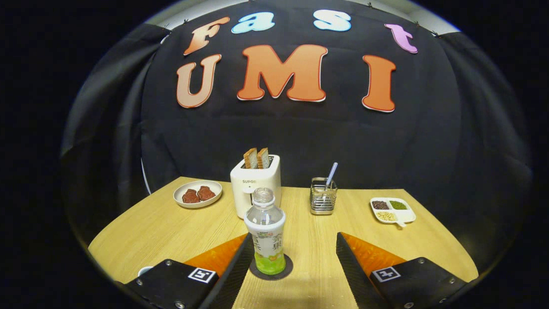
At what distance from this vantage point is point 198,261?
0.266ft

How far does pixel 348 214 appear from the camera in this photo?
1.336ft

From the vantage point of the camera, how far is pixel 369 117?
54.5 centimetres

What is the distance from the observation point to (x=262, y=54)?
57.4 cm

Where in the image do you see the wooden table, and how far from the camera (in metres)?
(316, 288), 0.181 metres

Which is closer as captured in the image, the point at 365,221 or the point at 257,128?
the point at 365,221

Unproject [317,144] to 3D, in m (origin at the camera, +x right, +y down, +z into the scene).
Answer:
(0.165, -0.048, 0.624)

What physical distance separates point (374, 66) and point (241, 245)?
75.4cm

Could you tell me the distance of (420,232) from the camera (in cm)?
26.0

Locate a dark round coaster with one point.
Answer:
[287,270]

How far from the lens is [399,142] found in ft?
1.748

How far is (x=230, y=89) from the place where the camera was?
25.79 inches

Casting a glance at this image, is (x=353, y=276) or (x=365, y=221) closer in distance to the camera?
(x=353, y=276)

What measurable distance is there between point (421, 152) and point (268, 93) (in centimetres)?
72.8

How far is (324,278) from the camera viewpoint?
204 millimetres

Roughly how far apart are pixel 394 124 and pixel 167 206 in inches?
37.71

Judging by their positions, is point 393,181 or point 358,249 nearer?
point 358,249

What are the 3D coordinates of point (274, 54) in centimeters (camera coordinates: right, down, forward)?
(-1.9, -48.3, 56.4)

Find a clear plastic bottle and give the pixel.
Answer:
[267,231]

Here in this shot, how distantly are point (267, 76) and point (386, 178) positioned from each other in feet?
2.309

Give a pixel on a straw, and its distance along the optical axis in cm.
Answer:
[332, 173], 50.1 cm

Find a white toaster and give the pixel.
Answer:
(253,184)
